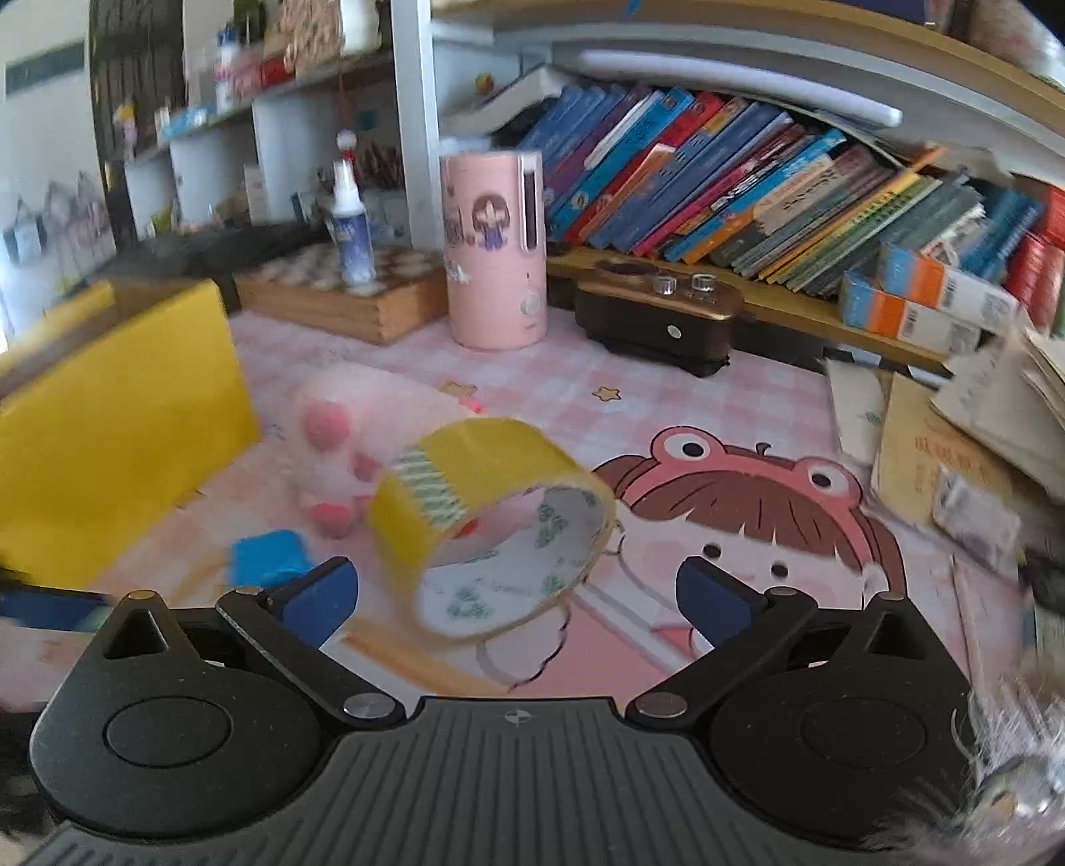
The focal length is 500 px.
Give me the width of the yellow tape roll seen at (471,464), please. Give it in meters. 0.074
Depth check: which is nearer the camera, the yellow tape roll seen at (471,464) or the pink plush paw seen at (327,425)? yellow tape roll
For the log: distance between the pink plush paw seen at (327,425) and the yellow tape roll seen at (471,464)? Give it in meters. 0.079
